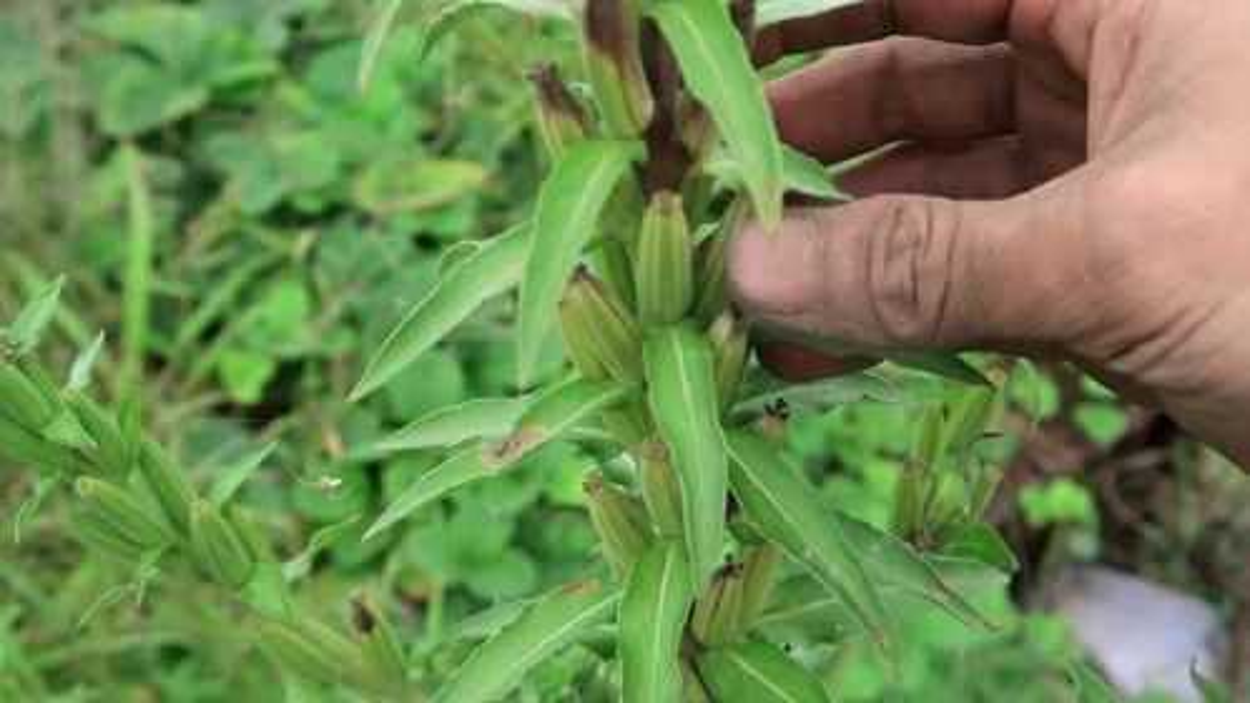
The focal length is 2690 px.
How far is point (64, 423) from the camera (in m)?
0.46
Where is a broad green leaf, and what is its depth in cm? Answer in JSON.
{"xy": [691, 438], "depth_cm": 39.7}
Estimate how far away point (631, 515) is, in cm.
44.4
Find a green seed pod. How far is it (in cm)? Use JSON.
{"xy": [663, 262], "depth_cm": 40.4}
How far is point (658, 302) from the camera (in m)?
0.41
